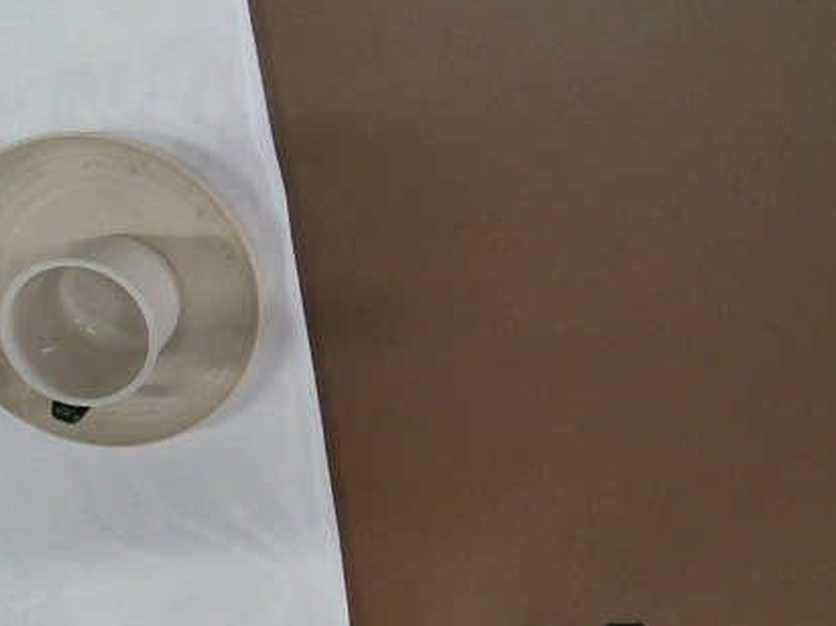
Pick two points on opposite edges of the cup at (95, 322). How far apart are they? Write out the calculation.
Physical size ≈ 11.7 cm
Edge pixels: (11, 363), (178, 284)
Size in pixels = √((178 − 11)² + (363 − 284)²) = 185 px
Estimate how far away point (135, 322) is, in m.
0.569
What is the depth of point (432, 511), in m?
0.638
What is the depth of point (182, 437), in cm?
60.3
